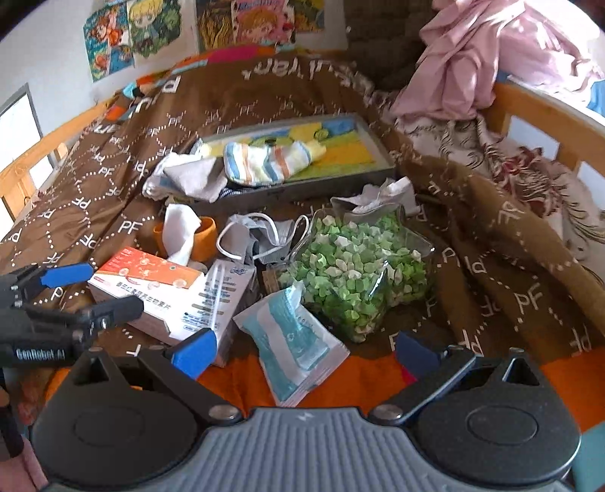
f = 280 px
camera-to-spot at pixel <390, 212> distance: 299 mm
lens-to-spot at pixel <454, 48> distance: 363 mm
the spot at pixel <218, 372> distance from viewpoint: 243 mm
